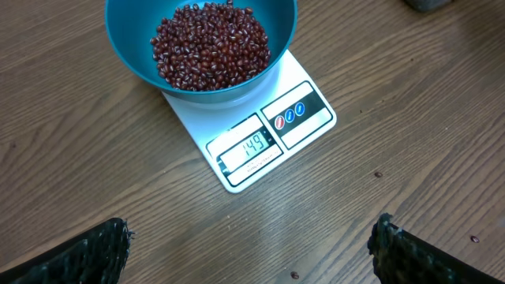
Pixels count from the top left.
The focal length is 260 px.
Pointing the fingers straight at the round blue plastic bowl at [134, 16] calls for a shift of 0.12 metres to the left and 0.07 metres up.
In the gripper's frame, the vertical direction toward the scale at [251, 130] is down.
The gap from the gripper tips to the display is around 0.19 metres.
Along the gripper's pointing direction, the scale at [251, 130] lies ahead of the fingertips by 0.19 metres.
